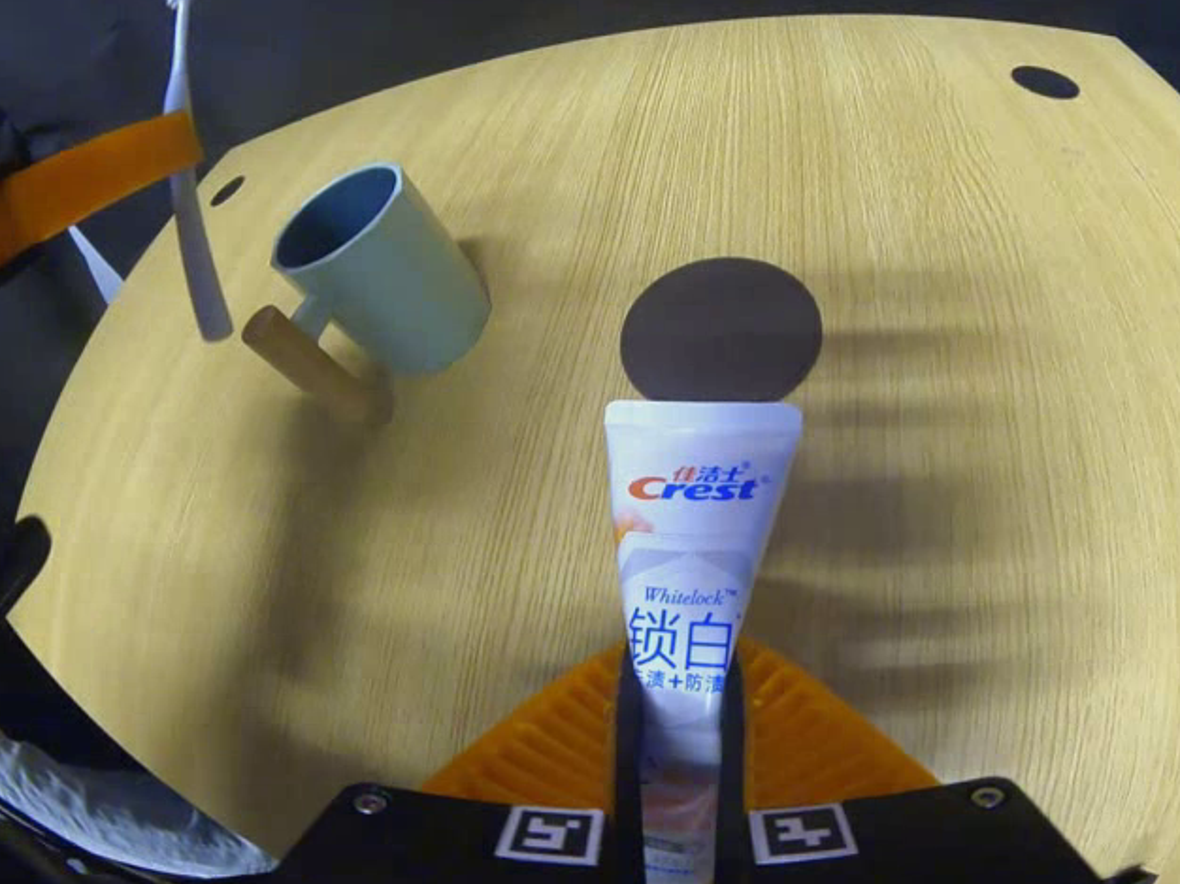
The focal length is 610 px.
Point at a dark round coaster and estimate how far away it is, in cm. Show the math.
Pixel: (726, 317)
Edge pixels: (622, 329), (820, 329)
Apparent span = 820 − 622 = 198 px
Real span ≈ 7.8 cm
Distance from the camera = focal length × real span / apparent span = 610 × 7.8 / 198 = 24.0 cm
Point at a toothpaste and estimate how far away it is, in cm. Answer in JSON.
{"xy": [702, 449], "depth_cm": 13.0}
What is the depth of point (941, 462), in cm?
18.7
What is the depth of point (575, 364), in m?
0.240
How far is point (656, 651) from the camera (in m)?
0.124
